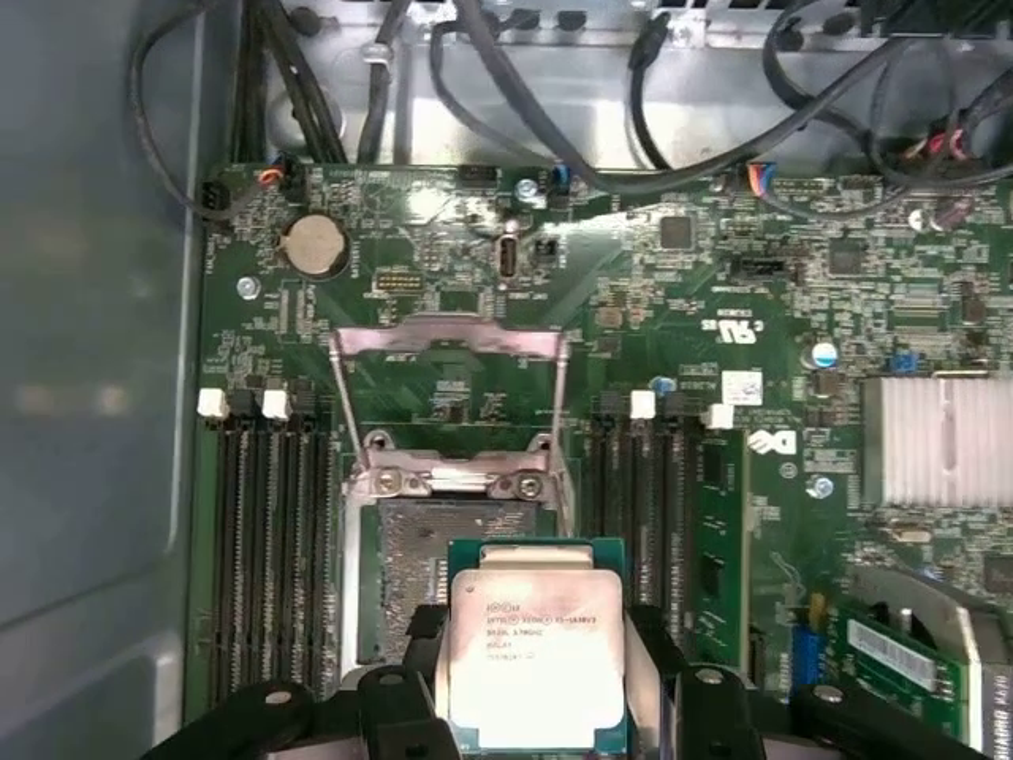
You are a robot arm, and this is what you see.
Width of the coin battery please. I need it in mm. Answer: Maybe 24 millimetres.
Let me know the depth of the coin battery. I need it in mm. Answer: It's 209 millimetres away.
From this vantage point, how far off is the heatsink in mm? Answer: The heatsink sits about 199 millimetres away.
